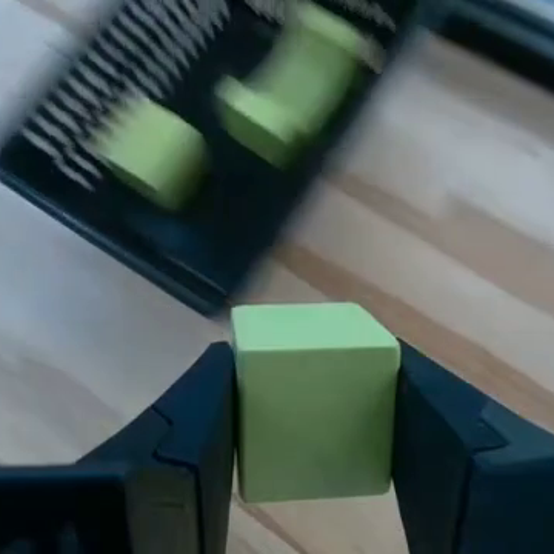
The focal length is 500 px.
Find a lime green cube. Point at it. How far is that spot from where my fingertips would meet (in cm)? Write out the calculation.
Where the fingertips would meet: at (305, 363), depth ≈ 10.9 cm
Lime green cube: at (150, 145), depth ≈ 20.4 cm
Forward = object depth - fingertip depth = 20.4 - 10.9 = 9.5 cm
Right of the fingertips ≈ -5.5 cm
Down from the fingertips ≈ -7.3 cm
Total distance = √(forward² + right² + down²) = √(9.5² + (-5.5)² + (-7.3)²) = 13.2 cm
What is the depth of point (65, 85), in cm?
19.4
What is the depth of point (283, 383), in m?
0.09
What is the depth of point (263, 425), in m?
0.09
